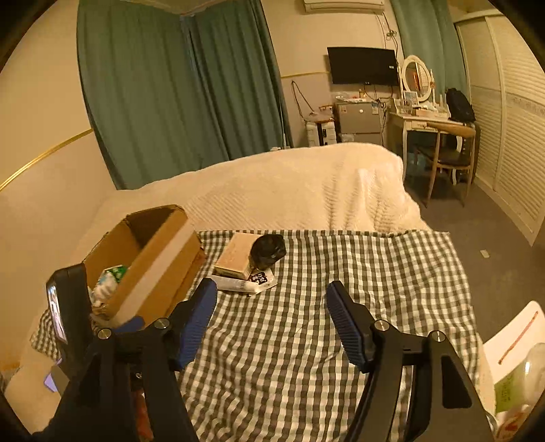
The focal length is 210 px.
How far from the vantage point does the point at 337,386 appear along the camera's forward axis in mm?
213

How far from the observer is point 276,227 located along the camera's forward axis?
1.615 feet

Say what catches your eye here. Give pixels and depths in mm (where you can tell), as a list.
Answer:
- dressing table (422, 117): 1365 mm
- television (362, 65): 1487 mm
- checked cloth (340, 272): 357 mm
- chair (449, 150)
- oval mirror (416, 77)
- small fridge (357, 119): 1615 mm

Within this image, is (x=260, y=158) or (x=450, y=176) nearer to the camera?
(x=260, y=158)

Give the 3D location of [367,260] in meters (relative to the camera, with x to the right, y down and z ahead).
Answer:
(0.176, 0.061, 0.364)

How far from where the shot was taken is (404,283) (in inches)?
11.77

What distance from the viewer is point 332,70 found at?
1.613 m

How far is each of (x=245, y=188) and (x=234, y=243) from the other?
201 millimetres

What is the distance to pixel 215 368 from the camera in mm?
268

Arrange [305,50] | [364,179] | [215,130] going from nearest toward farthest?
[364,179] → [305,50] → [215,130]

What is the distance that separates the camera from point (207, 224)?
55.6 cm

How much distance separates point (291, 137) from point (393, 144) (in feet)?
3.659

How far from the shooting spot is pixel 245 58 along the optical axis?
1.741 metres

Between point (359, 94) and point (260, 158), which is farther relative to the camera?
point (359, 94)

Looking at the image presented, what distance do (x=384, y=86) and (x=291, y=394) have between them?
244.1cm

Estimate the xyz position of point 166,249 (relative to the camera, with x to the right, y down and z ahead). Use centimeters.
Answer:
(-19.2, 3.7, 34.3)

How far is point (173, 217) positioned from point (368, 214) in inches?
16.89

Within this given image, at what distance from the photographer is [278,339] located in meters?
0.291
